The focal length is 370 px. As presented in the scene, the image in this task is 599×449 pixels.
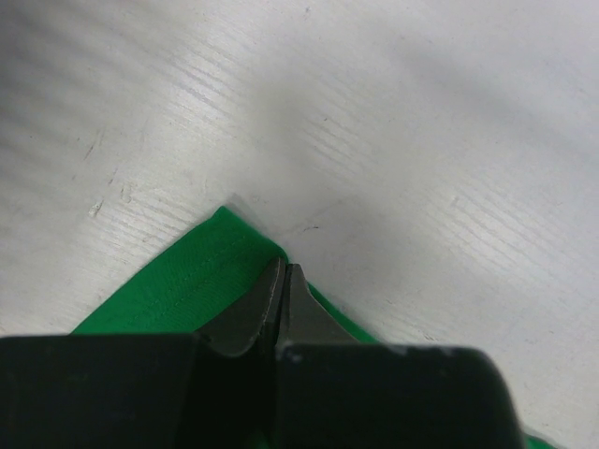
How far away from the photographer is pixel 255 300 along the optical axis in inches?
3.93

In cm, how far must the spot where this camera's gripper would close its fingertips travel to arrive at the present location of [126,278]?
6.6

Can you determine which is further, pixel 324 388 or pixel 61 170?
pixel 61 170

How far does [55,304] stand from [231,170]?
0.309ft

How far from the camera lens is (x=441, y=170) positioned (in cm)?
14.7

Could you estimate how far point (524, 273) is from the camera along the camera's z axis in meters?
0.164

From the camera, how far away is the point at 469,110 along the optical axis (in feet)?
0.460

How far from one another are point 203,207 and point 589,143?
0.516 ft

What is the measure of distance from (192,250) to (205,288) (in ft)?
0.058

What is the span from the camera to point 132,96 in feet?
0.428

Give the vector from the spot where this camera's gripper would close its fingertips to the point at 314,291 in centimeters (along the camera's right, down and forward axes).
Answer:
(1.2, 1.0, 0.9)

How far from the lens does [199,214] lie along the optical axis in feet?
0.476

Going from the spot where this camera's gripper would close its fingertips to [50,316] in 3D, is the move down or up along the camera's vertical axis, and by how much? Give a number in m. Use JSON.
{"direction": "down", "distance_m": 0.020}

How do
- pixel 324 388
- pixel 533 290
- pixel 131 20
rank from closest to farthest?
1. pixel 324 388
2. pixel 131 20
3. pixel 533 290

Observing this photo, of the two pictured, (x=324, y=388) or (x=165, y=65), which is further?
(x=165, y=65)

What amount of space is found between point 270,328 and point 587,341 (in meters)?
0.179

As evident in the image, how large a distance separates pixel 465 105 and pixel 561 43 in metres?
0.040

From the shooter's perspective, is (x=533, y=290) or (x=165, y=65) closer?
(x=165, y=65)

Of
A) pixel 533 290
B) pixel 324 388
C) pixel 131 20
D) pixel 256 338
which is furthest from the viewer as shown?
pixel 533 290

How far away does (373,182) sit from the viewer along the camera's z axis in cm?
14.6

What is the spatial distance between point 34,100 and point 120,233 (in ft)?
0.180

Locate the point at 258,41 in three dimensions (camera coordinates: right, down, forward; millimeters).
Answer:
(-14, -65, 128)

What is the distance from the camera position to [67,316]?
0.155 meters

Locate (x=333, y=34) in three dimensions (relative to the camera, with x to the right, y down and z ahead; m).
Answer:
(0.013, -0.068, 0.129)

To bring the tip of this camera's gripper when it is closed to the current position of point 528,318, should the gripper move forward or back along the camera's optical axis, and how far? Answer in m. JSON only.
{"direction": "forward", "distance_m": 0.022}

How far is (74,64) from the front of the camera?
126 millimetres

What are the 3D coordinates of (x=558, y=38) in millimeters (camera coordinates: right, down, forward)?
(96, -70, 134)
